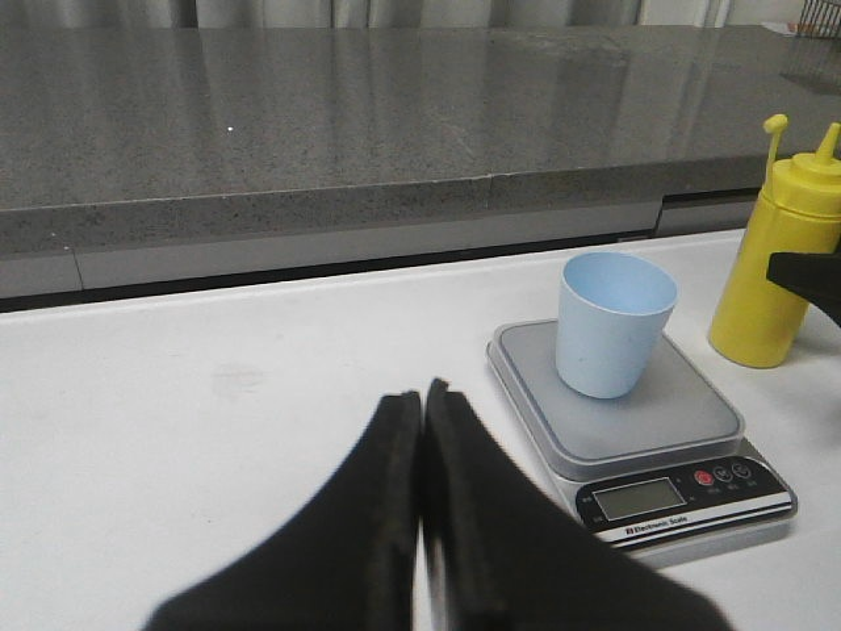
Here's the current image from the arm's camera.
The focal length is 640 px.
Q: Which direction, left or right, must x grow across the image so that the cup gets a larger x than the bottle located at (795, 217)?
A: Left.
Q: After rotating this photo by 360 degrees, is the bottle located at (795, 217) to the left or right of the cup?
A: Right.
